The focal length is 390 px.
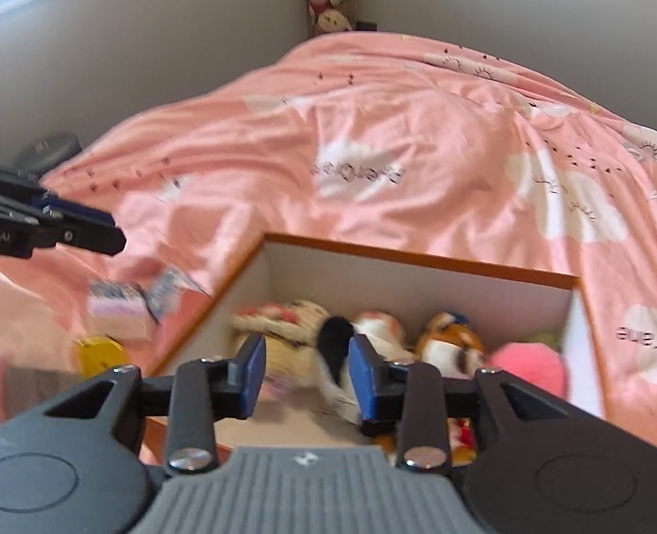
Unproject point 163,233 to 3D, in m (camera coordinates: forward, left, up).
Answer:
(0.489, 0.214, 0.042)

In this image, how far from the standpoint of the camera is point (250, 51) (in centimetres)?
178.3

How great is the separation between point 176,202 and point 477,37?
183.5cm

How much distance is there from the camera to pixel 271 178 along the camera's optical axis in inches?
24.22

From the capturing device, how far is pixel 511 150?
23.58 inches

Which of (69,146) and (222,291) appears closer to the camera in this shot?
(222,291)

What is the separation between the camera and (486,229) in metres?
0.506

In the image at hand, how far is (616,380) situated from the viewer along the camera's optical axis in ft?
1.125

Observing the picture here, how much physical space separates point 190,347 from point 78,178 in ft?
1.567

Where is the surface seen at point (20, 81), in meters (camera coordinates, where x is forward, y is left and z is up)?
(0.962, 1.055, 0.627)

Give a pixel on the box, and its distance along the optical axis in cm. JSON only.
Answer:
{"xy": [423, 258], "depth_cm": 33.4}

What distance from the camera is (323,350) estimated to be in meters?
0.309

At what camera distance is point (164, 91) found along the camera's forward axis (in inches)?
58.92

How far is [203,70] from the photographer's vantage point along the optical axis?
1.607 meters

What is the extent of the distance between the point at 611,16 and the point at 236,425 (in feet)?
6.729

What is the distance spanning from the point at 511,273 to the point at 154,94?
1.617 m

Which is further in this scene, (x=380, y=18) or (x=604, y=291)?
(x=380, y=18)

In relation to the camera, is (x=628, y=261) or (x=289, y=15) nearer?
(x=628, y=261)
